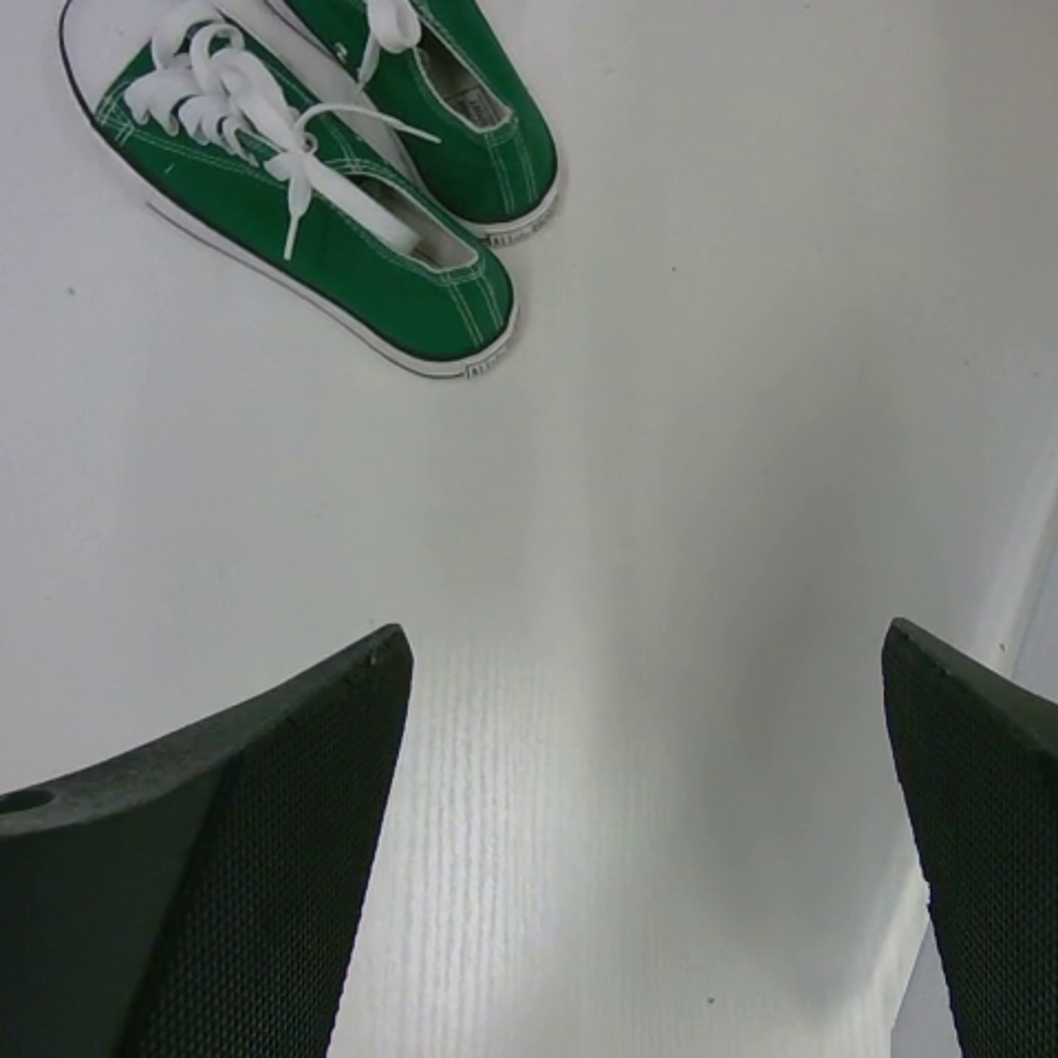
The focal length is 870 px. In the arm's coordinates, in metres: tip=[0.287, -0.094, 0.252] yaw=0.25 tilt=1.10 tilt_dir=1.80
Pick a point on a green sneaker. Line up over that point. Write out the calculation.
Green sneaker: at (252, 164)
Going straight down, the gripper lands at: (617, 693)
Error right in the picture: about -0.157 m
Error up in the picture: about 0.218 m
Picture right, in the arm's axes = (cos(yaw), sin(yaw)) = (cos(0.25), sin(0.25)) = (0.969, 0.247)
Picture up, in the arm's axes = (-sin(yaw), cos(yaw)) = (-0.247, 0.969)
Move = error right * picture right + error up * picture up = -0.157 * (0.969, 0.247) + 0.218 * (-0.247, 0.969) = (-0.206, 0.172) m
Target = tip + move = (0.287, -0.094) + (-0.206, 0.172) = (0.081, 0.078) m
Length of the move = sqrt((-0.206)^2 + 0.172^2) = 0.268 m
Lined up already (within 0.02 m)? 0.268 >= 0.02, so no
